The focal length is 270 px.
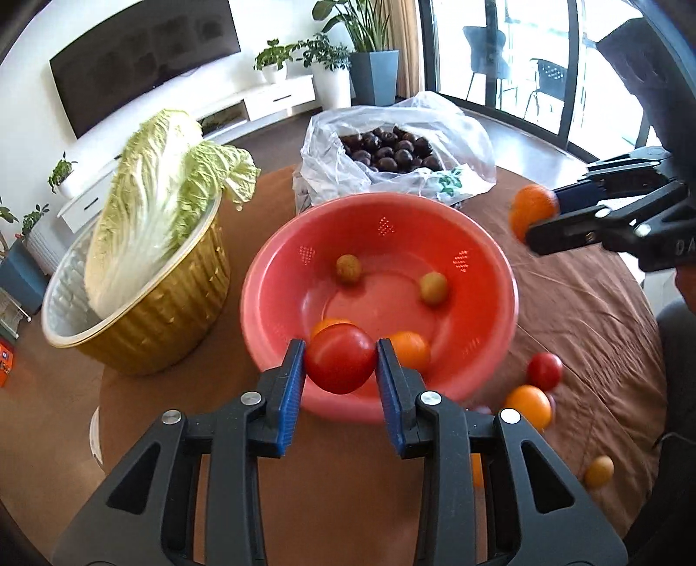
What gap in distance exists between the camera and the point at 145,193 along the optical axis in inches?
6.50

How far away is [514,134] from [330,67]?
4.858ft

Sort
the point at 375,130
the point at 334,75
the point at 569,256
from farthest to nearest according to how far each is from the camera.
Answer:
the point at 334,75 → the point at 375,130 → the point at 569,256

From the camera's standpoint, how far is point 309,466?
15.3 cm

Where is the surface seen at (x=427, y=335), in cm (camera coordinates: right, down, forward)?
(7.0, 4.5, 20.5)

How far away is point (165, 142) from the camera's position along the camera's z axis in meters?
0.172

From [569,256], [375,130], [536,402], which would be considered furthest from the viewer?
[375,130]

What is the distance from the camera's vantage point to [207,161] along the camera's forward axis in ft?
0.618

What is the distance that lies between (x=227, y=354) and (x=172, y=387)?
67 mm

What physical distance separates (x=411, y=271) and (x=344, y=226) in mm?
75

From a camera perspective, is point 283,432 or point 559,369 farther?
point 559,369

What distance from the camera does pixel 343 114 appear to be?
0.985ft

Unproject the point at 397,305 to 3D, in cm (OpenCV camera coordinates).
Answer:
(4.9, 2.2, 22.8)

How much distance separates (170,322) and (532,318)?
1.021 ft

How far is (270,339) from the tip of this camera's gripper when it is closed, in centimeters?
5.6

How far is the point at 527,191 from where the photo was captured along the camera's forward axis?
0.123 meters

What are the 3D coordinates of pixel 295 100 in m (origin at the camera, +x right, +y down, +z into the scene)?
(-0.323, -1.279, 1.596)

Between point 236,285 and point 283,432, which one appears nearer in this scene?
point 283,432

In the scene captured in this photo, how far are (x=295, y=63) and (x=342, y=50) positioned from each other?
0.371m

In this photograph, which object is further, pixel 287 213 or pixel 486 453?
pixel 287 213

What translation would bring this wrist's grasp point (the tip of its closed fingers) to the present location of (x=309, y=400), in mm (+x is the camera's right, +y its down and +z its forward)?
(-16, 29, 1)

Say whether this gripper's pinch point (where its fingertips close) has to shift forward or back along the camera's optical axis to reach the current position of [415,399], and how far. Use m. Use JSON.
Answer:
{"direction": "back", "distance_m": 0.054}

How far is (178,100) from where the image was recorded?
4.412 feet

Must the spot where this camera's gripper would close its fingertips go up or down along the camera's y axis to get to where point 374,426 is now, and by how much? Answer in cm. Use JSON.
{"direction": "down", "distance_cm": 6.7}

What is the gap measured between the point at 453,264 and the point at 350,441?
0.165 metres

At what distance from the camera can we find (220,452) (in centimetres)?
5.1

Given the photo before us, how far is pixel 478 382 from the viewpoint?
123 millimetres
